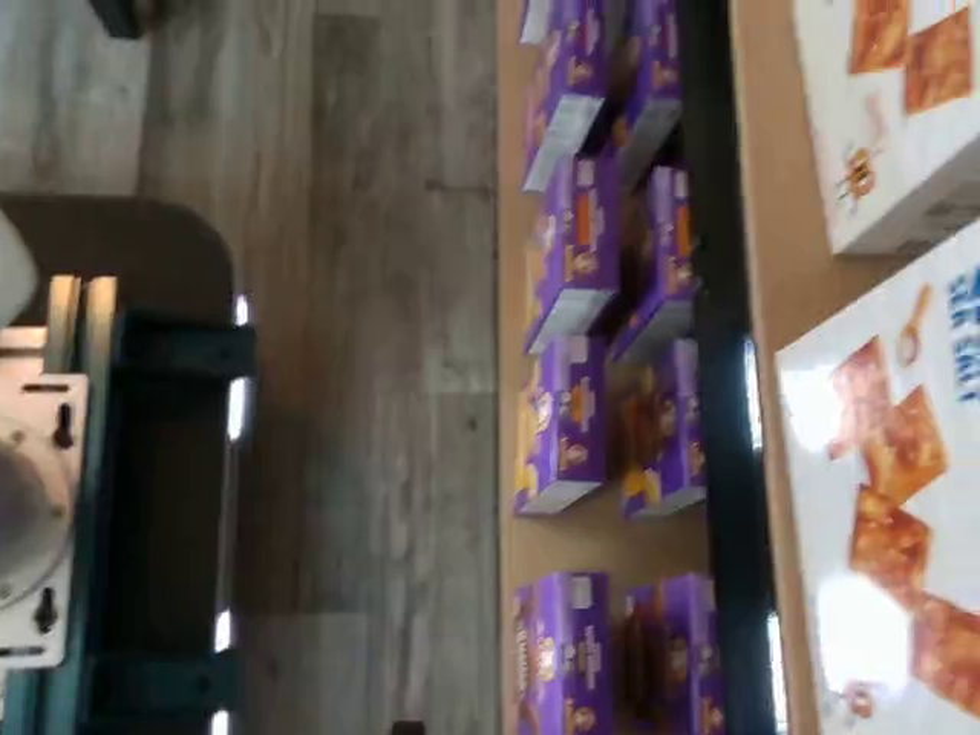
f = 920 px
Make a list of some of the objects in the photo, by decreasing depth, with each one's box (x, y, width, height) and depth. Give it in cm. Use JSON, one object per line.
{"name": "purple snack box", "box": [616, 0, 65, 188], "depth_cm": 95.3}
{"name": "purple snack box", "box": [524, 0, 102, 191], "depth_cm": 91.6}
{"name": "purple snack box", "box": [612, 167, 83, 196], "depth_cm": 89.9}
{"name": "purple snack box", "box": [623, 585, 45, 147], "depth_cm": 89.6}
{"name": "purple snack box", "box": [525, 155, 94, 199], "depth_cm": 87.0}
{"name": "purple snack box", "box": [622, 340, 84, 178], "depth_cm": 87.0}
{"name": "purple snack box", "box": [514, 337, 92, 177], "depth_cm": 81.4}
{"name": "purple snack box", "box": [663, 574, 63, 161], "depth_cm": 77.6}
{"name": "purple snack box", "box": [518, 571, 96, 164], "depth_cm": 75.9}
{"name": "white cereal box", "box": [795, 0, 185, 254], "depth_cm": 32.9}
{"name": "white cereal box", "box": [776, 224, 204, 511], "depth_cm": 28.3}

